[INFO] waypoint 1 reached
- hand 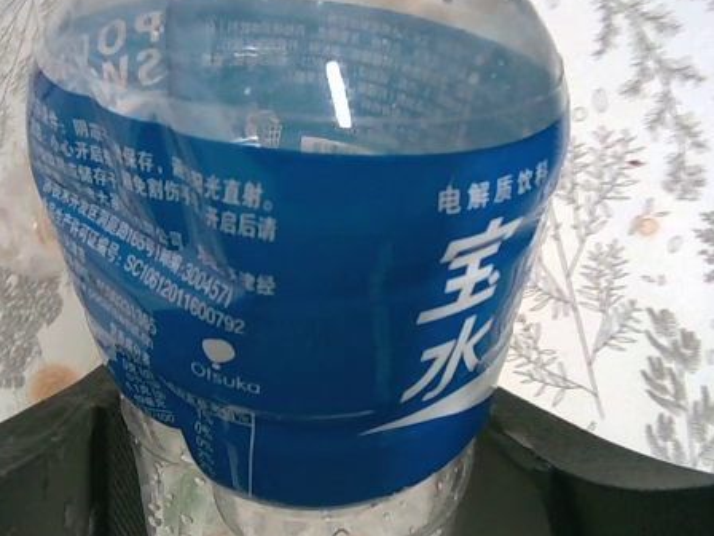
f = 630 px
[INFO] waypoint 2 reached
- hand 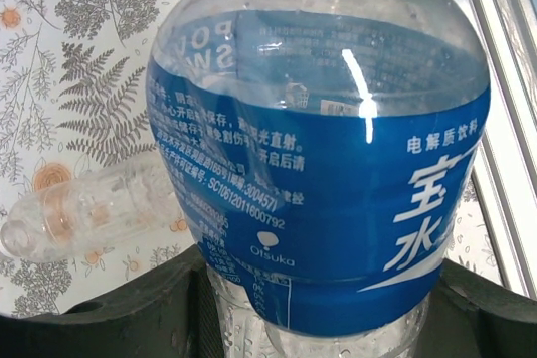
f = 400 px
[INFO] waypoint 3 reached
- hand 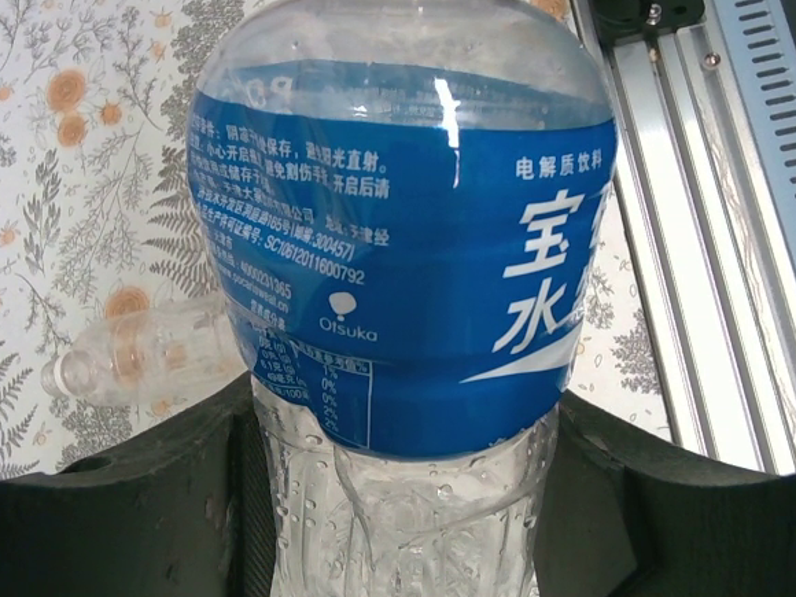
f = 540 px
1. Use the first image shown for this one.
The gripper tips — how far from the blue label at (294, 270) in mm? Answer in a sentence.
It's 92 mm.
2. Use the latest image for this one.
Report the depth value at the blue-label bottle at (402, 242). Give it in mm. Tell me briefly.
58 mm from the camera.
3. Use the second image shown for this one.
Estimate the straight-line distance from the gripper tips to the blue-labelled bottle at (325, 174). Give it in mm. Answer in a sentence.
The fingertips are 93 mm from the blue-labelled bottle at (325, 174).
